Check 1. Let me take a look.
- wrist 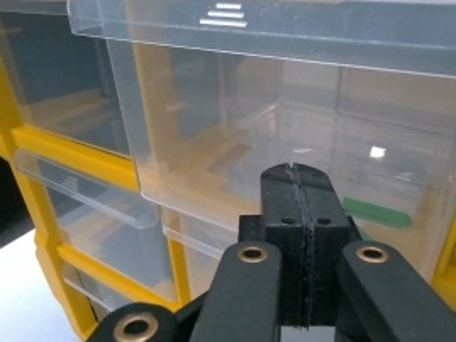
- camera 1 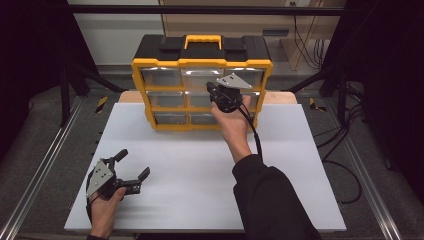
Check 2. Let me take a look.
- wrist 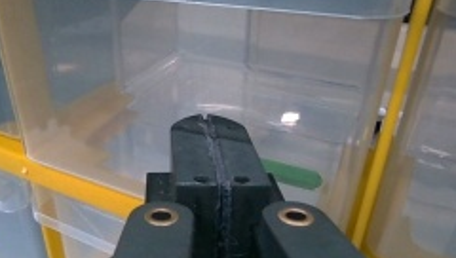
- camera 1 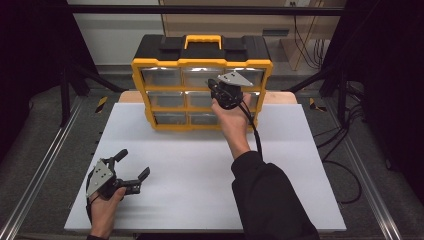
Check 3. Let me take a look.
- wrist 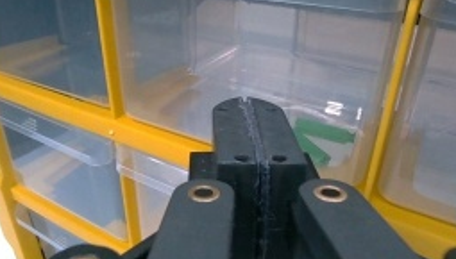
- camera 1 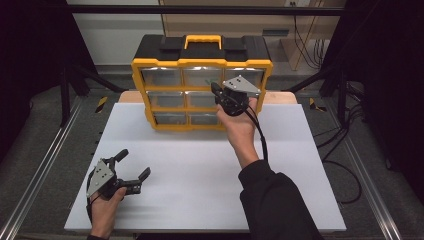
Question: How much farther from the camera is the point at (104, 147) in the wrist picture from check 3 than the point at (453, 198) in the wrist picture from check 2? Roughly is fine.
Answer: 95 mm

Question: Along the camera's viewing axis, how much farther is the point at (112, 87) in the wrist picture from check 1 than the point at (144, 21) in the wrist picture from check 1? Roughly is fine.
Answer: ~83 mm

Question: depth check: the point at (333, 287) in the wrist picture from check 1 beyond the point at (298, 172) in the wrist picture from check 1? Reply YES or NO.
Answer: NO

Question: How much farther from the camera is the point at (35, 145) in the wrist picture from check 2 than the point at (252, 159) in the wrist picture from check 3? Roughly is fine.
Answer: 66 mm

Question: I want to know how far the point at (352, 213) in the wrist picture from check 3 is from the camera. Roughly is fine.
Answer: ~71 mm

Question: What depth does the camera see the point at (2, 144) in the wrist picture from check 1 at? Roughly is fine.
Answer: ~238 mm

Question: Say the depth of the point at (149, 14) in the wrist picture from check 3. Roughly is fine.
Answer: ~157 mm

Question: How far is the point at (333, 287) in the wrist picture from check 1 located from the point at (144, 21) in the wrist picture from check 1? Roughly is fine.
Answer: ~79 mm

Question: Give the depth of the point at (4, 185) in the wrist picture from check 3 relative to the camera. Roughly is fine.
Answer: ~284 mm

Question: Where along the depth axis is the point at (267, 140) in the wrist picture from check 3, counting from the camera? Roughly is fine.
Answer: ~96 mm

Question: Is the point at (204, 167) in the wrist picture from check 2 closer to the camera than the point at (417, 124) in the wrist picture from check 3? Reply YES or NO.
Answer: YES

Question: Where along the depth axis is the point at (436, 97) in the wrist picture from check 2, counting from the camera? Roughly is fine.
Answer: ~94 mm

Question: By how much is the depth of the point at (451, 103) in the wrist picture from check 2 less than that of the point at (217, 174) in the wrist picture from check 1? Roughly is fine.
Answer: 77 mm

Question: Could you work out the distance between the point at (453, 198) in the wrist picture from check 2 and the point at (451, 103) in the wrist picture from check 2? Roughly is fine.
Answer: ~26 mm

